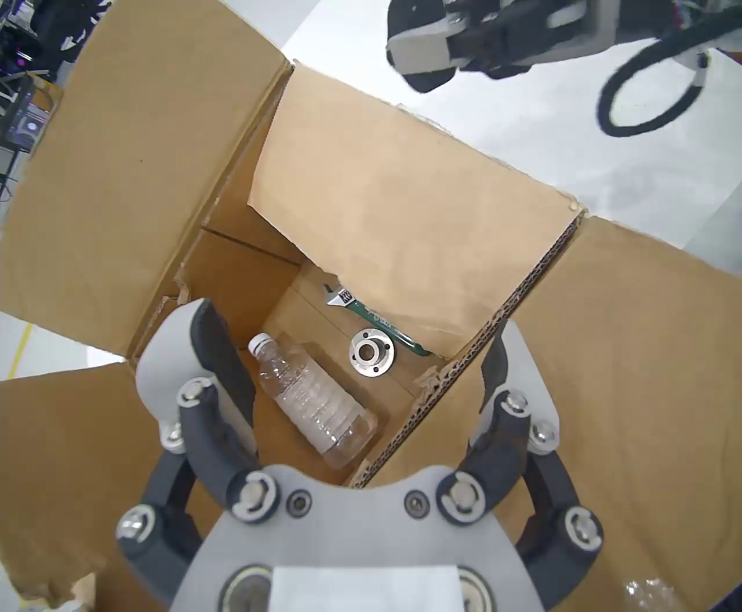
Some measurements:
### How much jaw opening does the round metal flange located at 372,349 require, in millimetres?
54 mm

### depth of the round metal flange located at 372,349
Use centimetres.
33.2 cm

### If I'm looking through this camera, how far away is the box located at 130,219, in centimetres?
22.3 cm

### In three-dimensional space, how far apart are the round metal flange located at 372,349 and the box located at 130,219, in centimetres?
26.5 cm

